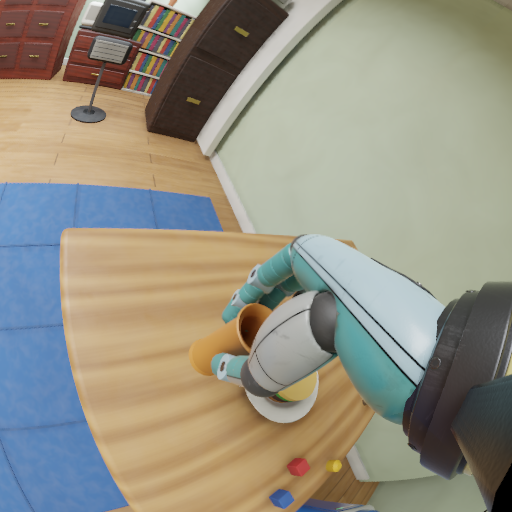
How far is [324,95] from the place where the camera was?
1.191 metres

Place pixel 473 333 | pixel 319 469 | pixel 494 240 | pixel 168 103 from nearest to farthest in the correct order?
pixel 473 333
pixel 319 469
pixel 494 240
pixel 168 103

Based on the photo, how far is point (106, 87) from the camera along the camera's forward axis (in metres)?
1.749

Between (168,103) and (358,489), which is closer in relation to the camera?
(358,489)

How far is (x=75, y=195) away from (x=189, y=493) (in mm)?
1419

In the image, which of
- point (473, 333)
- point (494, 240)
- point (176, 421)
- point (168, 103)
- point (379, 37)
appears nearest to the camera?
point (473, 333)

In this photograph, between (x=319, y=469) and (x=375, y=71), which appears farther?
(x=375, y=71)

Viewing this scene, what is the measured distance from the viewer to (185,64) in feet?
4.251

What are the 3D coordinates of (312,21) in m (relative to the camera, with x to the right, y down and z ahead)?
(0.430, -1.784, 1.026)

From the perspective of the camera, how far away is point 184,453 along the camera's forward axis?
8.26 inches

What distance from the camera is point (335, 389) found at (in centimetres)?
43.3

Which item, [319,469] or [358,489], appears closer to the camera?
[319,469]

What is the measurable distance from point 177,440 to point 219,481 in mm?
91

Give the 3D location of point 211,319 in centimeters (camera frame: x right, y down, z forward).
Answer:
(-7.4, 10.6, 36.4)

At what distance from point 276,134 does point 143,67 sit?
2.007 meters

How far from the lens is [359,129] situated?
1.063 metres

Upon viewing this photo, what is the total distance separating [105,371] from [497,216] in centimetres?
135.8

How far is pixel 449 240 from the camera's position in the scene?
0.780 meters

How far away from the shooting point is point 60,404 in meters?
0.494

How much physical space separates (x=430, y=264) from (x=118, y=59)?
8.119 feet

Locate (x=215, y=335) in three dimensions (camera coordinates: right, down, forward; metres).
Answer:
(-0.036, 0.071, 0.192)

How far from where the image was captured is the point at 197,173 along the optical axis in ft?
6.017

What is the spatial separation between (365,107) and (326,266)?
1394mm
